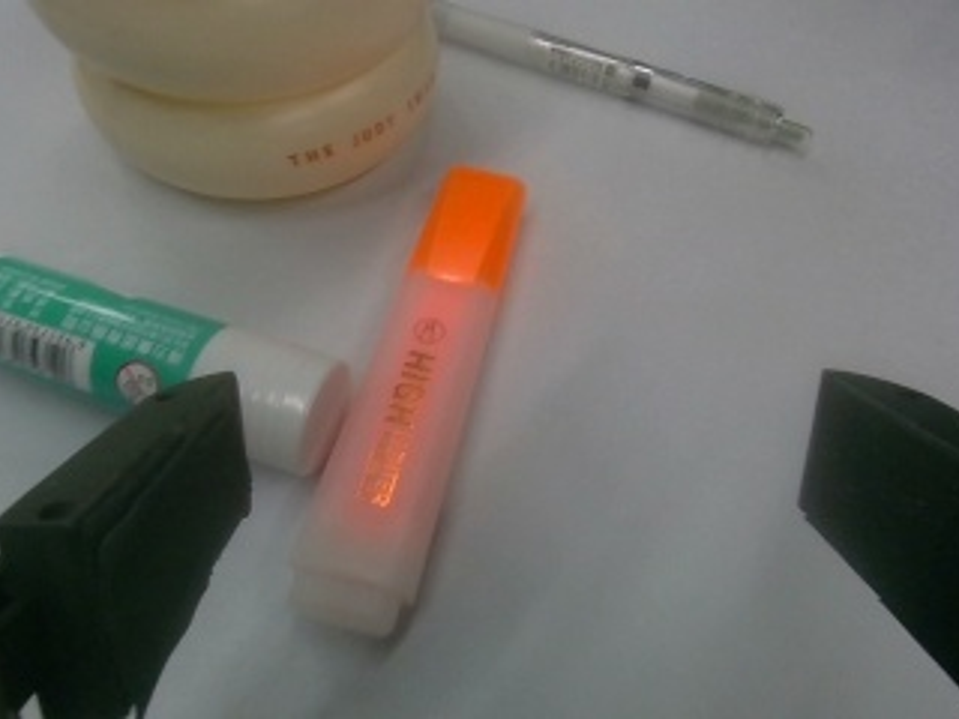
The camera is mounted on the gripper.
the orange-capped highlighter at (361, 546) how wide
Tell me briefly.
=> Looks like 2.3 centimeters.
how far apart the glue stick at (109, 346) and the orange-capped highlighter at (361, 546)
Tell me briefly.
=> Straight line: 6.7 centimeters.
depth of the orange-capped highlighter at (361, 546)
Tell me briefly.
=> Close to 12.6 centimeters.
